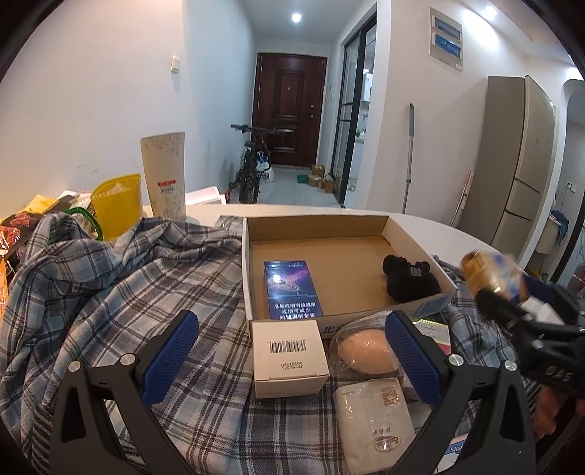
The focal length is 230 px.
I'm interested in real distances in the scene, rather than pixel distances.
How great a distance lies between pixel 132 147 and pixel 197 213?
671 millimetres

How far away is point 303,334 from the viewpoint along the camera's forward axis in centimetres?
16.0

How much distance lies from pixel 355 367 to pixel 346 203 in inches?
101.91

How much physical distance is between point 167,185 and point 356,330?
35.8cm

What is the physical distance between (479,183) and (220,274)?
199.3 centimetres

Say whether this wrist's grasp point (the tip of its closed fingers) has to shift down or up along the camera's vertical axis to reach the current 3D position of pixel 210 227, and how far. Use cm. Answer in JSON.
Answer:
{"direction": "up", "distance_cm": 6.4}

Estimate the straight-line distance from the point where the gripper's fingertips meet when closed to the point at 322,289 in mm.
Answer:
139

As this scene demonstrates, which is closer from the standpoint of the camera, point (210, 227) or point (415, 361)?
point (415, 361)

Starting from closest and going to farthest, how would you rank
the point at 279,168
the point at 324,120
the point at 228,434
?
the point at 228,434 < the point at 324,120 < the point at 279,168

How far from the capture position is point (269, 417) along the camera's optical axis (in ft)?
0.446

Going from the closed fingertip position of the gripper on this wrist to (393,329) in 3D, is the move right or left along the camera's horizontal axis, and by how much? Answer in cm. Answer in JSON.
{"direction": "right", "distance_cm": 5.0}

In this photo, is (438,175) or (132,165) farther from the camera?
(438,175)

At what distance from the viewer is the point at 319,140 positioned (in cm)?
375.9

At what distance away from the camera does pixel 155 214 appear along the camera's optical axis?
0.359 meters

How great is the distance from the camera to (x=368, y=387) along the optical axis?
14.1 centimetres

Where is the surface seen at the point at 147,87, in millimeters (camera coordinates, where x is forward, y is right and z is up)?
(670, -664, 730)

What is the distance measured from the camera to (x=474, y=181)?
4.495ft

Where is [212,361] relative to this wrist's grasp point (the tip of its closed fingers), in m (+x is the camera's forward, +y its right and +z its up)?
(0.040, -0.070, -0.066)

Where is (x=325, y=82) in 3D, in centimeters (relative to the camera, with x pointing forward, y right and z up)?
(316.4, 58.7, 290.4)

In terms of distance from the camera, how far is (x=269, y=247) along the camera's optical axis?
327 millimetres

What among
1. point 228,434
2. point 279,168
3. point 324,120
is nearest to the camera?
point 228,434

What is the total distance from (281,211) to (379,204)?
1.263 m

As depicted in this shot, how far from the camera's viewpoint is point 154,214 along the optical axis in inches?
14.19

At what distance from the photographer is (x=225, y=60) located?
155.6 centimetres

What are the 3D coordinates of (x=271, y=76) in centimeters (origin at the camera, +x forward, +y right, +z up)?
(310.5, -37.4, 299.9)

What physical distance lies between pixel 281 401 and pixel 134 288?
8.38 inches

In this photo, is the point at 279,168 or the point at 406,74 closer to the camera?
the point at 406,74
